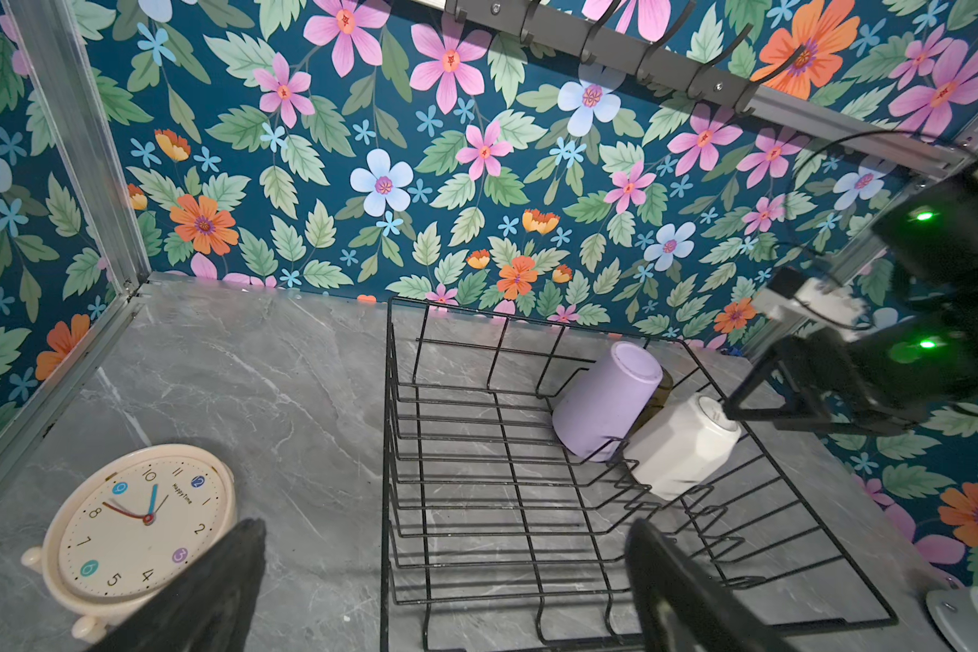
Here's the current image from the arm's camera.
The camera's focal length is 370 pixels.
[request] Would a block dropped immediately to the image-left of the round cream clock crowd the space between the round cream clock and the lilac tumbler?
a) yes
b) no
[reply] b) no
[request] If the wrist camera rolled 180 degrees about its lens axis, on which side of the lilac tumbler would the round cream clock appear, right or left?
a) right
b) left
[reply] a) right
[request] If a scanner read this picture from top to bottom, which of the lilac tumbler or the round cream clock would get scanned first?
a) the lilac tumbler
b) the round cream clock
[reply] a) the lilac tumbler
